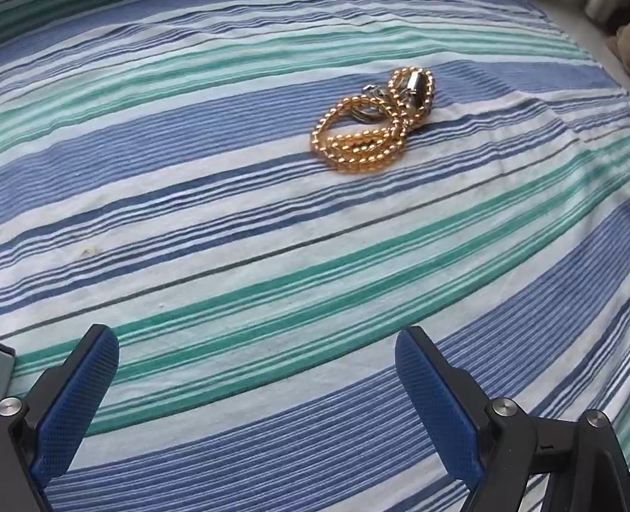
- the striped bedsheet @ (197, 251) camera distance (mm): 187
- real distance the point at (151, 135) to the striped bedsheet @ (197, 251) (mm): 92
- depth diff the point at (338, 67) - the point at (151, 135) (mm): 62
